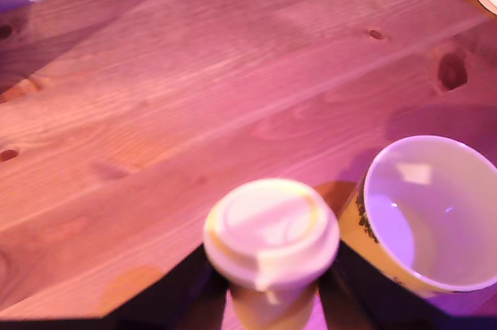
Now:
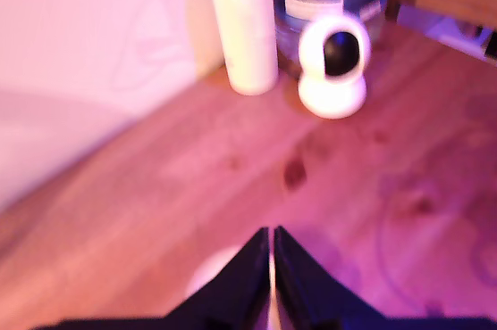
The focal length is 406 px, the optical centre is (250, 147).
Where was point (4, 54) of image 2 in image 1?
out of view
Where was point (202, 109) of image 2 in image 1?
out of view
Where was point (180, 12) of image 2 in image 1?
out of view
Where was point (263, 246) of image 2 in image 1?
on the gripper
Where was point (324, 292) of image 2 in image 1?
on the gripper
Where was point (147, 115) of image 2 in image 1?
out of view
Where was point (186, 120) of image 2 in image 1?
out of view
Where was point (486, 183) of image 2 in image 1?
out of view
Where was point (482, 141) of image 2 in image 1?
out of view
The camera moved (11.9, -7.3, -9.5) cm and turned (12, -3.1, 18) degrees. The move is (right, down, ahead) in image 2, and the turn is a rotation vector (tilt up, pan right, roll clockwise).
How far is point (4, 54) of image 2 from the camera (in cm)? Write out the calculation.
In image 1: out of view, so can't triangulate
Depth ~ 38.4 cm
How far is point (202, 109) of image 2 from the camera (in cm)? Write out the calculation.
In image 1: out of view, so can't triangulate
Depth ~ 51.0 cm
